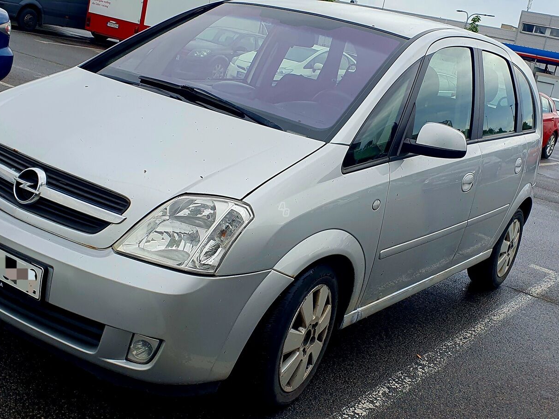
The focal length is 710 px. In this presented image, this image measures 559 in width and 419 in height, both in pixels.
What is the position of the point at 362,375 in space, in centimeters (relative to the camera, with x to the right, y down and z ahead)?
(43, 87, 369)

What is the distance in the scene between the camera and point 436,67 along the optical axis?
3774 millimetres

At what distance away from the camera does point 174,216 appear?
2557 millimetres

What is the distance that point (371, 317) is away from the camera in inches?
179

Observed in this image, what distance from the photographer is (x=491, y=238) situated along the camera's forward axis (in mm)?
4791

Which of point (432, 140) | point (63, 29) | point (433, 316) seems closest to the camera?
point (432, 140)

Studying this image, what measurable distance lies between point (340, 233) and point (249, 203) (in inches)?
21.8

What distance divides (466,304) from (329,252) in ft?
8.44

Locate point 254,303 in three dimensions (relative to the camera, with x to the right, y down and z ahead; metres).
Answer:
(-0.09, 0.35, 2.65)

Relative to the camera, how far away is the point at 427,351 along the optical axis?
13.7ft

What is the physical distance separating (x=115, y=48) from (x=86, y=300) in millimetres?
2059

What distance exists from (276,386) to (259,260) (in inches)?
25.8

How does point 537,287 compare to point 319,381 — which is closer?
point 319,381

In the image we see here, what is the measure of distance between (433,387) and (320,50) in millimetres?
1876

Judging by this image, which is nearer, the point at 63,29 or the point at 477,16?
the point at 63,29

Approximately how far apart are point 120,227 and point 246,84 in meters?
1.36

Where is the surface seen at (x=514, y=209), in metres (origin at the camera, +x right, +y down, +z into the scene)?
(1.66, 0.00, 4.99)

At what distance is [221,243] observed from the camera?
8.30ft

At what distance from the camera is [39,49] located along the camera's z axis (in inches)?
648

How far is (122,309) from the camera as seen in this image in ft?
8.05

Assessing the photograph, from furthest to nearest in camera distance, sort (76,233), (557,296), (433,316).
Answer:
(557,296) → (433,316) → (76,233)

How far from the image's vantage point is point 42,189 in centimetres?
265

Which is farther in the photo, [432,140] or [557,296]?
[557,296]
